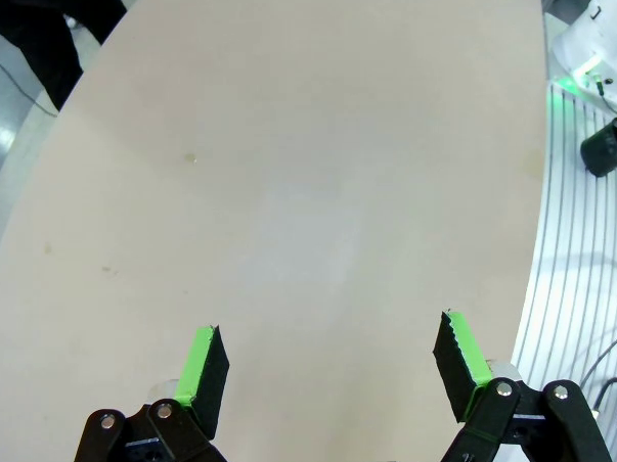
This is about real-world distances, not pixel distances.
The straight-line distance between the point at [250, 460] and the point at [603, 113] is 0.932 m.
Looking through the camera, the point at [368, 87] is about 0.408 m away.
The distance from the camera to the point at [21, 116] is 1.396 m.
The estimated depth of the point at [167, 408] from the camera is 0.090 m.
Seen from the camera, the point at [603, 113] lies at a depth of 0.623 m.
The estimated depth of the point at [250, 460] from the camera is 0.312 m.
In camera coordinates, the point at [268, 64] has a depth of 0.412 m.
